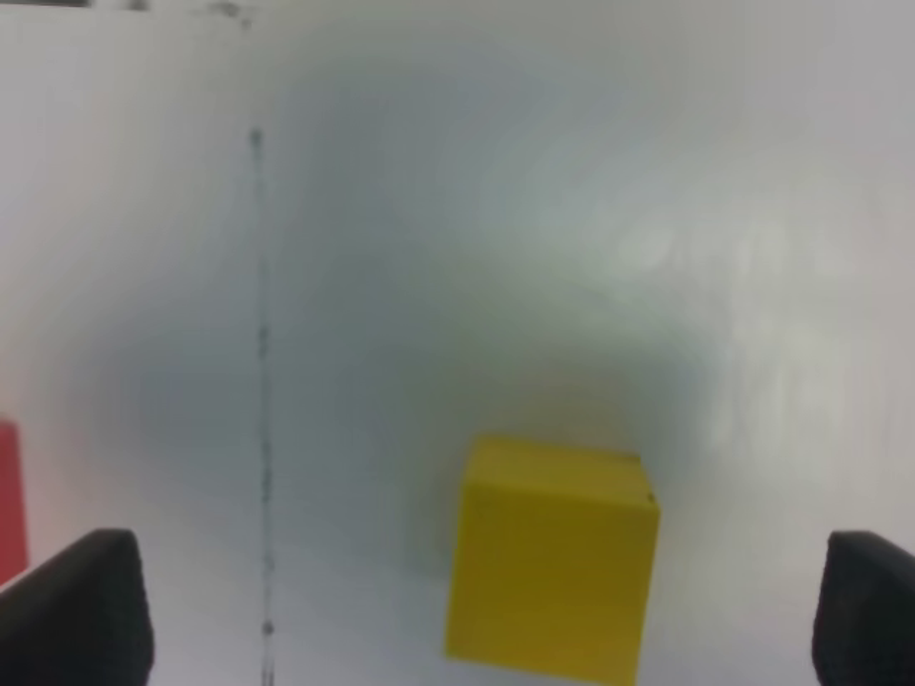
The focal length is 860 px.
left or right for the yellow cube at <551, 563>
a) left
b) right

b)

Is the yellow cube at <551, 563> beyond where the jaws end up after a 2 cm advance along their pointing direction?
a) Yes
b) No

a)

